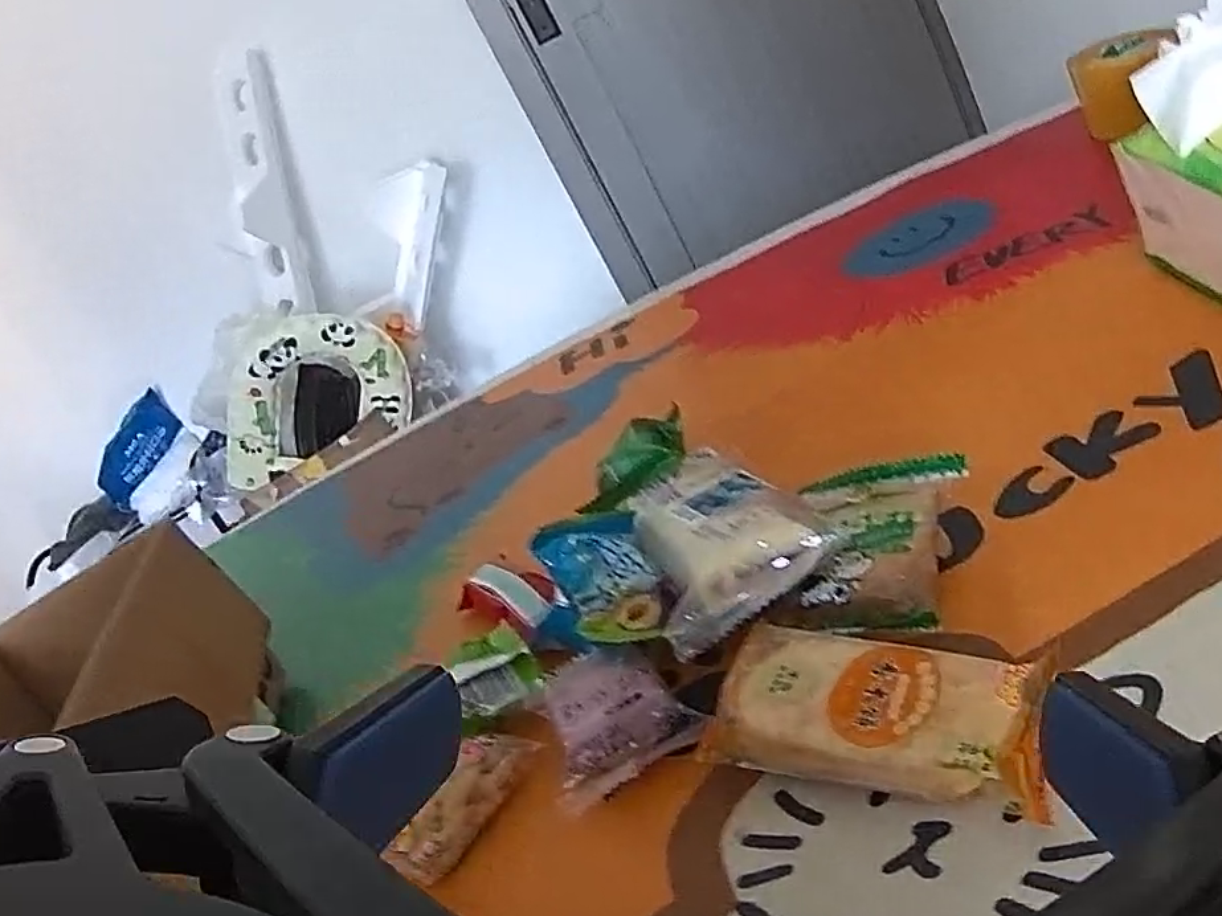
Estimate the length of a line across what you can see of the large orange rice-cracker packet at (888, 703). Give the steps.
Physical size: about 3.8 cm
Edge pixels: (873, 789), (900, 643)
Apparent size = sqrt((900 - 873)^2 + (789 - 643)^2) = 148 px
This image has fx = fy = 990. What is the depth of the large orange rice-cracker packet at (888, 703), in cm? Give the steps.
Distance = focal length * physical size / apparent size = 990 * 3.8 / 148 = 25.4 cm
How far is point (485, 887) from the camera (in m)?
0.275
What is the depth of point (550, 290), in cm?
204.3
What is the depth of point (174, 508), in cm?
191.4
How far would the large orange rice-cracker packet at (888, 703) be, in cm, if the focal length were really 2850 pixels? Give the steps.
Distance = focal length * physical size / apparent size = 2850 * 3.8 / 148 = 73.2 cm
